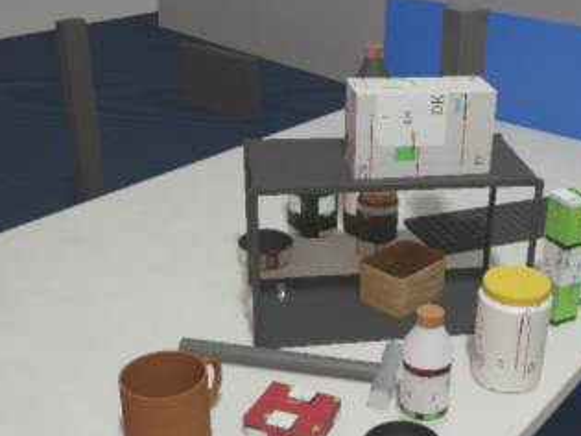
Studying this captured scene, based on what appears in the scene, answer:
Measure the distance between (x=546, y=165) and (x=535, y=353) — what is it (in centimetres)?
81.7

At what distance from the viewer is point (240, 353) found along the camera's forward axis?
1.082 meters

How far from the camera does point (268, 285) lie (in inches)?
49.87

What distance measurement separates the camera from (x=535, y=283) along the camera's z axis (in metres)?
0.993

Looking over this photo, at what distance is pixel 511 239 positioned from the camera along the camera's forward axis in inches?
54.87

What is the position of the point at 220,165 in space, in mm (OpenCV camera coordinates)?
(-134, -103, 1733)

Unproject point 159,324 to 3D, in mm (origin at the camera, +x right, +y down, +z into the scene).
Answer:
(-173, 144, 1191)

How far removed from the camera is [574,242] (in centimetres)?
110.5

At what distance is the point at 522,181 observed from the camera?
3.471 ft

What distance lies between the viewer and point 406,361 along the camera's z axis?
0.941m

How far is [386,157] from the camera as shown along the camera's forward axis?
1054 millimetres

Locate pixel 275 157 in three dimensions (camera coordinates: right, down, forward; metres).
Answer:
(-0.017, -0.077, 1.130)

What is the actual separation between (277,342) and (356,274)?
0.218 metres

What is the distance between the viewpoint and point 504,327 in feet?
3.224
